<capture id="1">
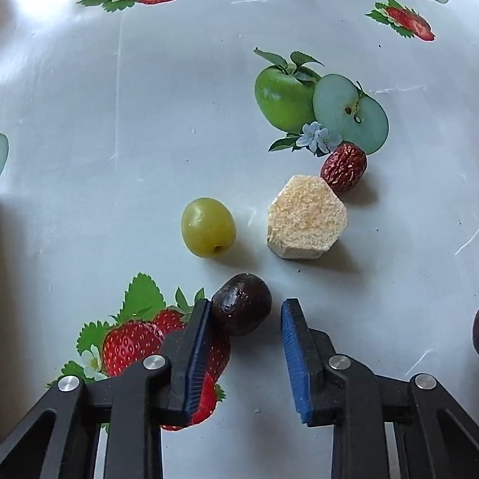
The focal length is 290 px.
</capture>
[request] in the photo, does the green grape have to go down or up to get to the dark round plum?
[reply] Down
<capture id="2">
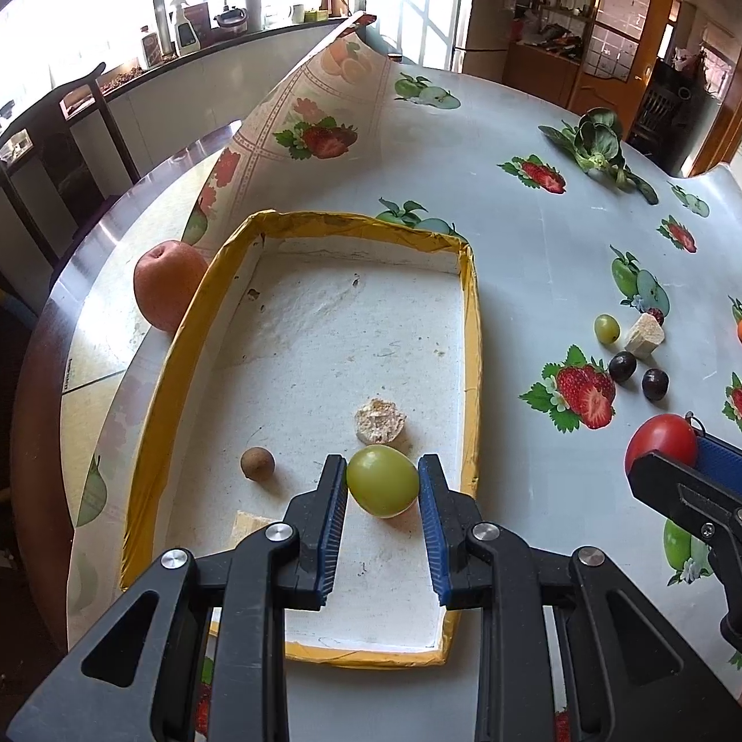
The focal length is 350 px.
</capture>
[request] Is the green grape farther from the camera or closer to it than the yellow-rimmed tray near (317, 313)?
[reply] Closer
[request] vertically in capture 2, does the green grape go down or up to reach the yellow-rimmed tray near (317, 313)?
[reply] Up
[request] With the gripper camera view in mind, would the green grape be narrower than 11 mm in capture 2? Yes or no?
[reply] No
